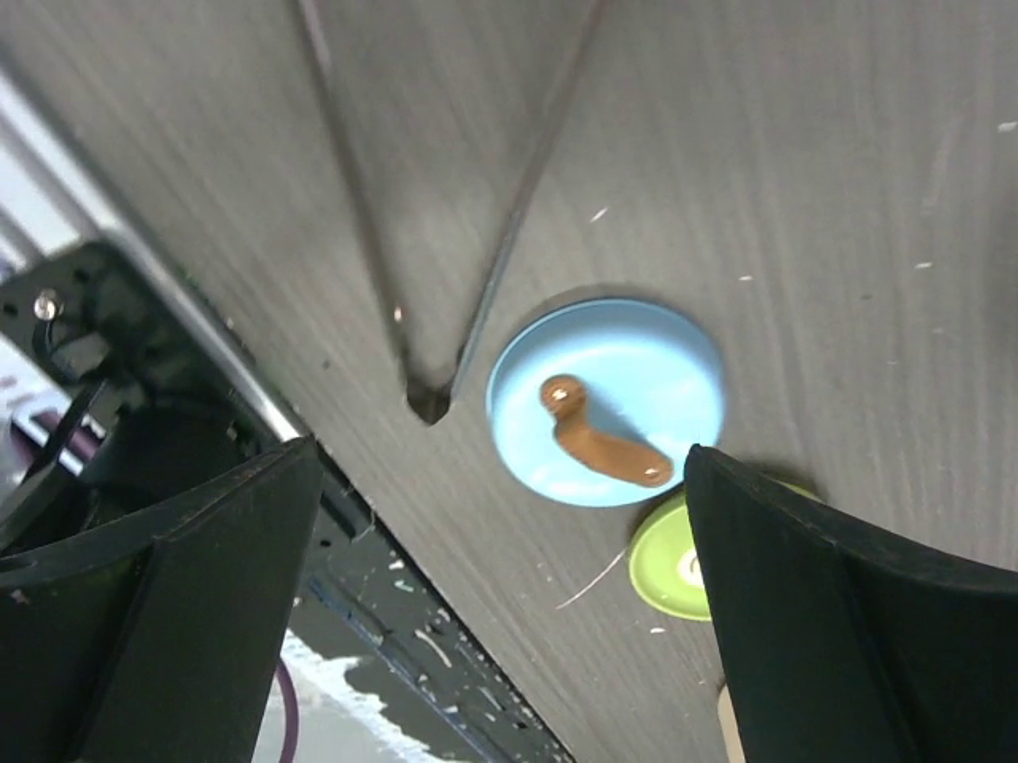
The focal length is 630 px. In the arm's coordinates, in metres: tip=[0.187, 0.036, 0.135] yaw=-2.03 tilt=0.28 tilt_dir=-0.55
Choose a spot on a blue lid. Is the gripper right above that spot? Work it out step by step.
Blue lid: pixel (644, 361)
Where the gripper would land: (496, 247)
Error right in the image ≈ 0.061 m
Error up in the image ≈ -0.040 m
Image right, in the arm's axes = (cos(yaw), sin(yaw)) = (cos(-2.03), sin(-2.03)) = (-0.443, -0.896)
Image up, in the arm's axes = (-sin(yaw), cos(yaw)) = (0.896, -0.443)
Move = error right * image right + error up * image up = 0.061 * (-0.443, -0.896) + (-0.040) * (0.896, -0.443) = (-0.063, -0.037) m
New position = tip + move = (0.187, 0.036) + (-0.063, -0.037) = (0.124, -0.001) m
Distance to move = sqrt((-0.063)^2 + (-0.037)^2) = 0.073 m
Lined up (within 0.02 m)? 0.073 >= 0.02, so no
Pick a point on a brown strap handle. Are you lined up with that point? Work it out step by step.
Brown strap handle: pixel (624, 460)
Where the gripper would land: (496, 247)
Error right in the image ≈ 0.057 m
Error up in the image ≈ -0.086 m
Image right, in the arm's axes = (cos(yaw), sin(yaw)) = (cos(-2.03), sin(-2.03)) = (-0.443, -0.896)
Image up, in the arm's axes = (-sin(yaw), cos(yaw)) = (0.896, -0.443)
Move = error right * image right + error up * image up = 0.057 * (-0.443, -0.896) + (-0.086) * (0.896, -0.443) = (-0.102, -0.013) m
New position = tip + move = (0.187, 0.036) + (-0.102, -0.013) = (0.085, 0.023) m
Distance to move = sqrt((-0.102)^2 + (-0.013)^2) = 0.103 m
Lined up (within 0.02 m)? 0.103 >= 0.02, so no
